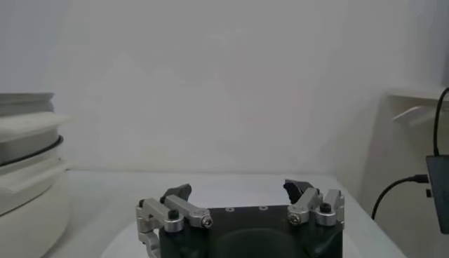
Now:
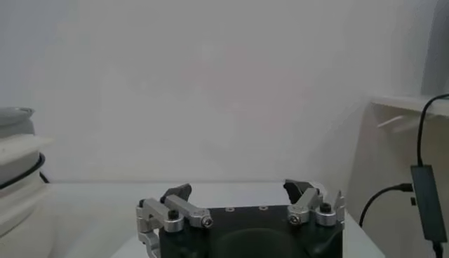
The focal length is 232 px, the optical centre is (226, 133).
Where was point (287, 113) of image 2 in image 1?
[299, 104]
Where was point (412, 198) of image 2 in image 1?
[428, 190]
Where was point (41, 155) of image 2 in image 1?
[60, 136]
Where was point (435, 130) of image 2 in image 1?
out of view
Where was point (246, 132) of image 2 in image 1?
[257, 122]
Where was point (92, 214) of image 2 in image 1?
[106, 196]
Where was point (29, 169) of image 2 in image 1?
[50, 145]
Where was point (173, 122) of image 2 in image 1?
[185, 111]
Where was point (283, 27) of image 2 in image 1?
[295, 17]
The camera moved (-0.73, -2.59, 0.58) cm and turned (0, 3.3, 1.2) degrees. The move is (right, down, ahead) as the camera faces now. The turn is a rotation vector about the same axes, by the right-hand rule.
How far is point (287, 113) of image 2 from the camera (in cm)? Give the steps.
In image 1: (299, 104)
Lens distortion: small
Without the rotation = (299, 104) rotated by (0, -3.3, -1.2) degrees = (284, 103)
Shift in y = 103 − 113 = -10 px
Pixels from centre = 103 − 133 = -30 px
Depth = (focal length × move down − pixels from centre × move ahead) / shift = (232 × (-2.59) − (-30) × 0.58) / (-10) = (-600.88 − (-17.4)) / (-10) = -583.48 / (-10) = 58.3 cm
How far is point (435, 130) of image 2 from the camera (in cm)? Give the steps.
In image 1: out of view, so can't triangulate
Depth by eye ≈ 46.0 cm
